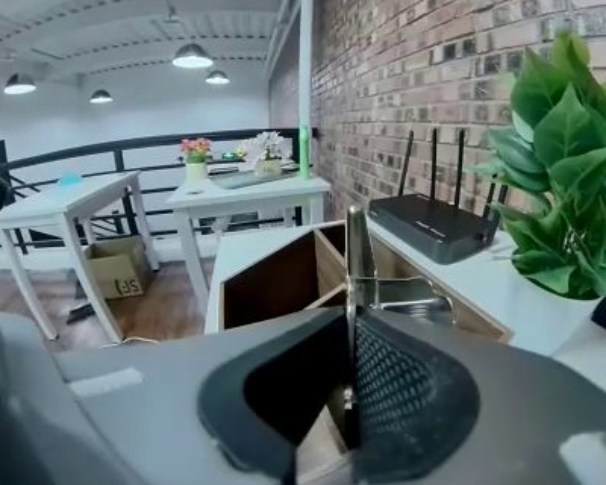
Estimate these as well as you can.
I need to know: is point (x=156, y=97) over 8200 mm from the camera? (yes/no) No
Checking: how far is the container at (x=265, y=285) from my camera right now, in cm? 25.5 cm.
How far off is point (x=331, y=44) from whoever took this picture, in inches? Depth: 43.3 in.
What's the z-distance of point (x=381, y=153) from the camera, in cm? It's roughly 85.3 cm from the lens.
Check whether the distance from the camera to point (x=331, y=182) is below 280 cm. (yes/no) Yes
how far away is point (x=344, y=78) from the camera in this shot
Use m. Point (x=344, y=78) sits about 1.028 m away.
